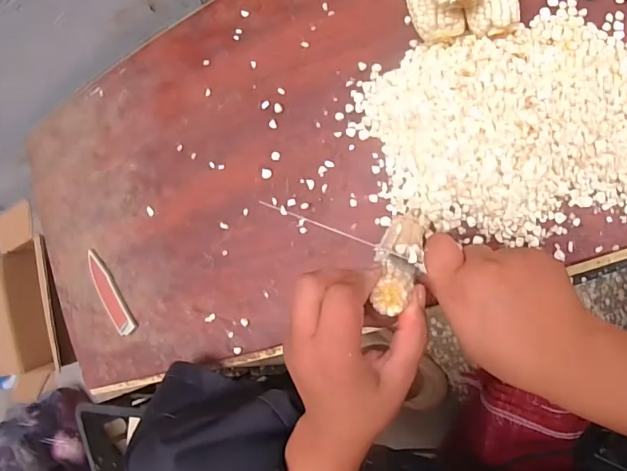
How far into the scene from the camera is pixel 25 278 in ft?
2.848

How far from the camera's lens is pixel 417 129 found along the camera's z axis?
0.414 metres

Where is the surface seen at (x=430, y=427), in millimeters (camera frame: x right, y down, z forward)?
(187, 316, 745)

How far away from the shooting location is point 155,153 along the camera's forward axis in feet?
1.809

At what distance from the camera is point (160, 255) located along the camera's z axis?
0.556 meters

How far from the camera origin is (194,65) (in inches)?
20.56

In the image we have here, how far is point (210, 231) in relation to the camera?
0.527 metres

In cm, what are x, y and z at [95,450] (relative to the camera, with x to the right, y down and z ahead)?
(-38.8, 35.8, 72.5)

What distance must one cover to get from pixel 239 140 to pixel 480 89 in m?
0.250

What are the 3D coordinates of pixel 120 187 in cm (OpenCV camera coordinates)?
(-24.2, -6.1, 57.6)

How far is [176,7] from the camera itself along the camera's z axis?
1.782 ft

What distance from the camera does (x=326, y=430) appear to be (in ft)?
0.943

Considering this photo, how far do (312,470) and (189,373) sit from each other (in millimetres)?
232

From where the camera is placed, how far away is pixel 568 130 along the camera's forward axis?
1.166 feet
